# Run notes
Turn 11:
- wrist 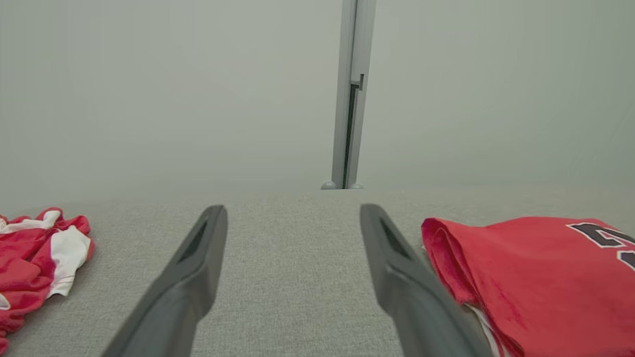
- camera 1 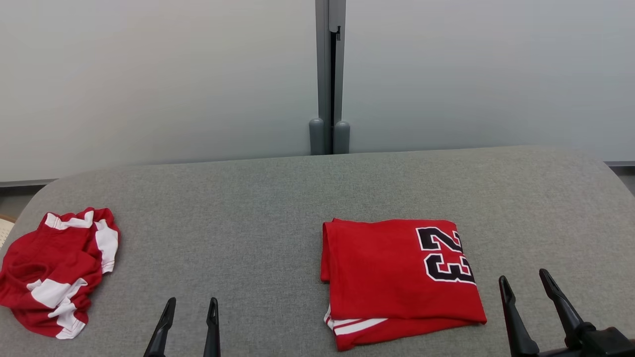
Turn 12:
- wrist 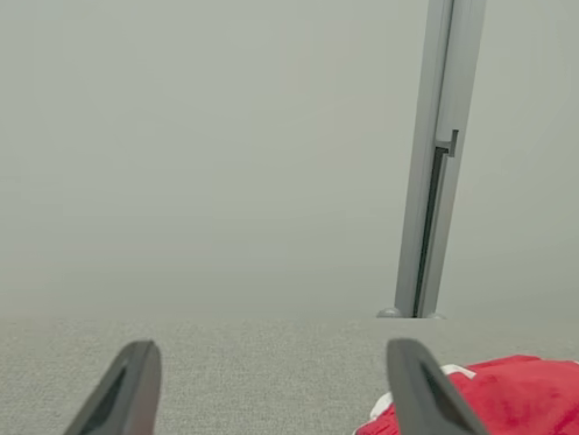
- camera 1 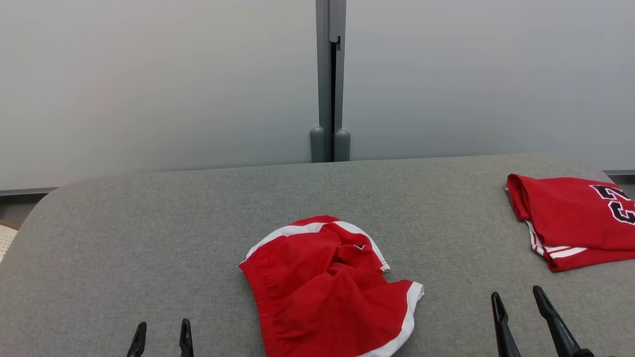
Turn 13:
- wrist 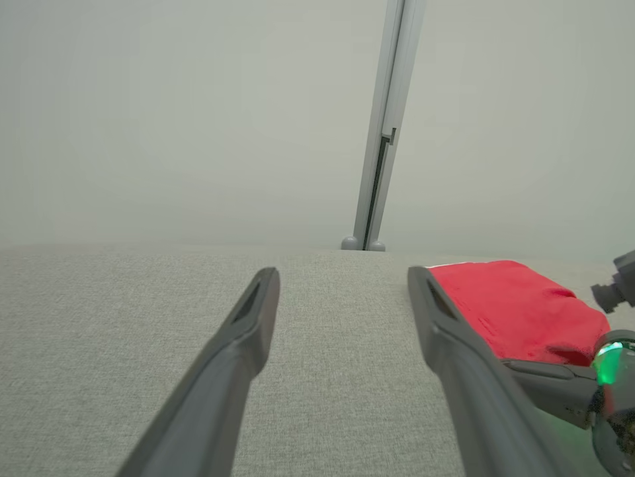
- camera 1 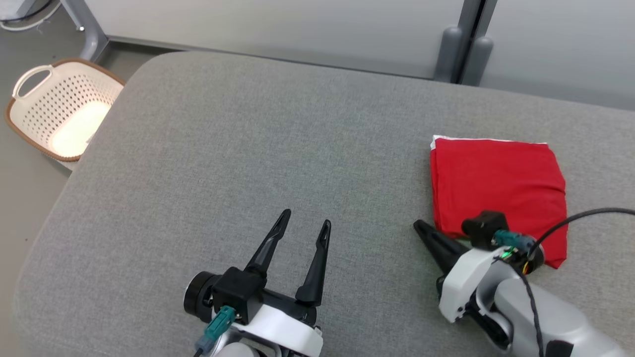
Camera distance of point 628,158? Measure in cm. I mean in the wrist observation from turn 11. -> 93.8 cm
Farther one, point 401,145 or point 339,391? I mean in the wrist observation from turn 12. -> point 401,145
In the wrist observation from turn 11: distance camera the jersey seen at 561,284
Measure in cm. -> 26.2 cm
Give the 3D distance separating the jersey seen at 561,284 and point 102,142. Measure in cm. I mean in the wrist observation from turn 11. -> 85.1 cm
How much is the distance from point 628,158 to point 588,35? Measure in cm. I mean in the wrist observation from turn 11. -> 38.7 cm
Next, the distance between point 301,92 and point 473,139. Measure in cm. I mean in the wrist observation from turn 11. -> 44.5 cm
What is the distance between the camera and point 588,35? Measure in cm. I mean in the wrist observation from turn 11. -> 79.2 cm
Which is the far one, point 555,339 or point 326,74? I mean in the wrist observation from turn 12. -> point 326,74
